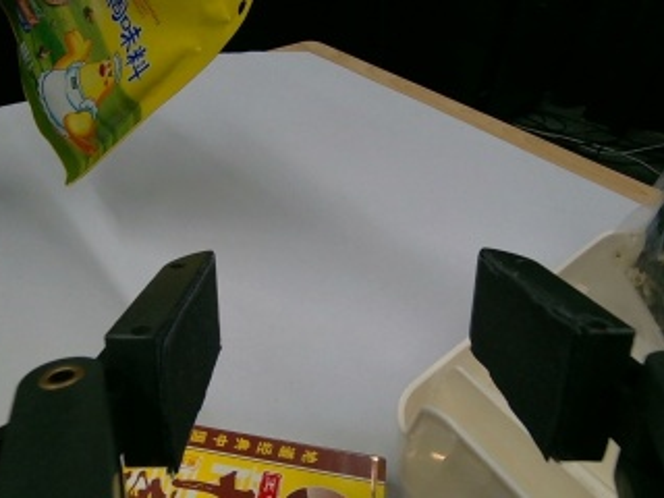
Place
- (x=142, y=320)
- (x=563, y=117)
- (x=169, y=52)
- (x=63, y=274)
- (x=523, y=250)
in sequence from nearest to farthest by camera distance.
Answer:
1. (x=142, y=320)
2. (x=169, y=52)
3. (x=63, y=274)
4. (x=523, y=250)
5. (x=563, y=117)

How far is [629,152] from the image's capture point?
1819mm

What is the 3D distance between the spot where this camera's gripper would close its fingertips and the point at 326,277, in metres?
0.22

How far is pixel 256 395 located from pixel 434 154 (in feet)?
1.02

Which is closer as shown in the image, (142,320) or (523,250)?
(142,320)

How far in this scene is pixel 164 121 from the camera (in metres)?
0.48

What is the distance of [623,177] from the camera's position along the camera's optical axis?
19.01 inches

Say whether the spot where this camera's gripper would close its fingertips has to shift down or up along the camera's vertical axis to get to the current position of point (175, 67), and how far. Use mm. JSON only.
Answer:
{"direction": "up", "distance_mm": 108}

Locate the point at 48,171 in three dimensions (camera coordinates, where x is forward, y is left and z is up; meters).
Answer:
(0.407, 0.266, 0.073)

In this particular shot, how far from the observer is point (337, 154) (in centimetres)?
45.3

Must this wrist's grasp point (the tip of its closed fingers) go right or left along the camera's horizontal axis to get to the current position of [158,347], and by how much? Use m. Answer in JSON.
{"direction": "left", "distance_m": 0.028}

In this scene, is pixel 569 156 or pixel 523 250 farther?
pixel 569 156

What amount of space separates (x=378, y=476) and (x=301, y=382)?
0.246ft

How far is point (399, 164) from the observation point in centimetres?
44.6

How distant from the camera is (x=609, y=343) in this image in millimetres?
69

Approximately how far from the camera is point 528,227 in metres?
0.38

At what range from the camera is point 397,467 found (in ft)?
0.76

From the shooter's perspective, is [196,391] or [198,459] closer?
[196,391]

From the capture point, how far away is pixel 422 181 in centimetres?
42.6

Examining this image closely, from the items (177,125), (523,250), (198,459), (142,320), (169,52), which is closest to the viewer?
(142,320)

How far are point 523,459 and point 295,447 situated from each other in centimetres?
9.9

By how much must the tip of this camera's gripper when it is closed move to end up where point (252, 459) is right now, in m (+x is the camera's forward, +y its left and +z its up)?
(0.095, 0.040, -0.092)

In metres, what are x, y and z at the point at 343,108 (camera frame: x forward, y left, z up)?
(0.528, -0.012, 0.164)

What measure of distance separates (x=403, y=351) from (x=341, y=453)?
8.9cm

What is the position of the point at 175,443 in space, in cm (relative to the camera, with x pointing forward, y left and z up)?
(7.0, 2.5, -3.1)

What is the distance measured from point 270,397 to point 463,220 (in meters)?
0.22

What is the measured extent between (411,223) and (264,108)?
0.801 feet
